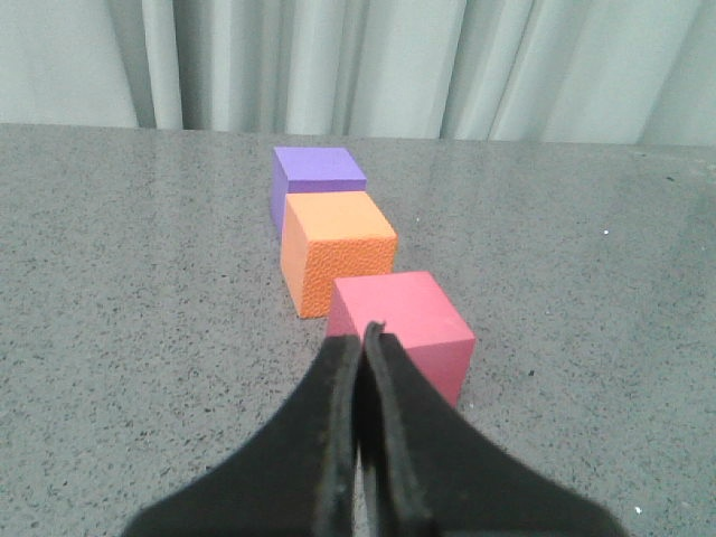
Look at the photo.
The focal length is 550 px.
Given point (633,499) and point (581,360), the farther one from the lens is point (581,360).
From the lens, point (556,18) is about 0.639 m away.
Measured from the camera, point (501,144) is 0.693 m away.
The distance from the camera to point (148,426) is 0.272 m.
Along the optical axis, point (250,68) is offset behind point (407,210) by 0.103 m.
